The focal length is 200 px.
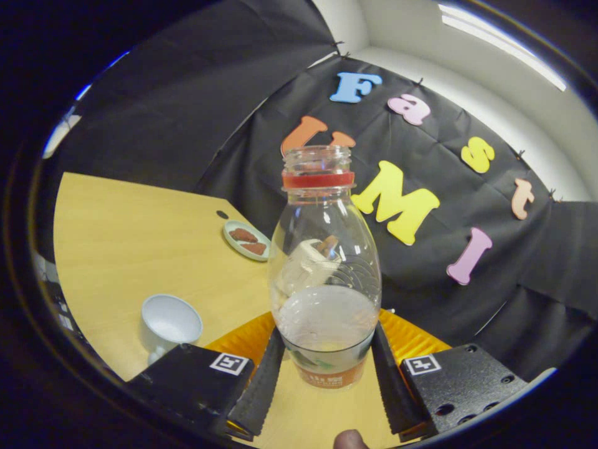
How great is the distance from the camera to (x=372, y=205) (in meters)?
0.820

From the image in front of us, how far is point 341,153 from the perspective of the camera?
86mm

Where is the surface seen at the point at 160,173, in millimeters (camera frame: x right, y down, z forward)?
(-715, -301, 833)

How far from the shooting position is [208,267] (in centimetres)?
47.5

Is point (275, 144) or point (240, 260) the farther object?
point (275, 144)

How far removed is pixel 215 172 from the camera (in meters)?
1.059

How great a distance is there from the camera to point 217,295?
40.1 cm

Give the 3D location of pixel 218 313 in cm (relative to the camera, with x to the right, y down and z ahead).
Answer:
(-16.9, 20.0, 35.3)

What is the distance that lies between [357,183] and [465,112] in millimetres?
974

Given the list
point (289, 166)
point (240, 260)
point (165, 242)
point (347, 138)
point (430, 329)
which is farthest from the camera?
point (347, 138)

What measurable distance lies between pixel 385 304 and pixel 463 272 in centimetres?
39.9

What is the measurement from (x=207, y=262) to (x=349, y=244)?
49.2 cm

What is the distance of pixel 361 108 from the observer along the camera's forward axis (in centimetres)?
91.4

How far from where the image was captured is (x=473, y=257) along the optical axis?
655mm

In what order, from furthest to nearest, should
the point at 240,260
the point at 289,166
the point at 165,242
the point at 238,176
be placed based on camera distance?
1. the point at 238,176
2. the point at 240,260
3. the point at 165,242
4. the point at 289,166

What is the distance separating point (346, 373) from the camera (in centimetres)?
9.7

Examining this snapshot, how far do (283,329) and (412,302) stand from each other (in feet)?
2.788

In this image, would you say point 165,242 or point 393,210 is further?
point 393,210

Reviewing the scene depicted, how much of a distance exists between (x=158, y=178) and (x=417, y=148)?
130.3 cm

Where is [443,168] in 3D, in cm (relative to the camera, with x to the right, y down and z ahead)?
(67.7, -32.1, 76.8)

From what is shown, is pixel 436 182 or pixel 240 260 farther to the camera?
pixel 436 182

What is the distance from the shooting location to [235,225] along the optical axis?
737 millimetres

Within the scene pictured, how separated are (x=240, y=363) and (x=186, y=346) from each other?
31 millimetres
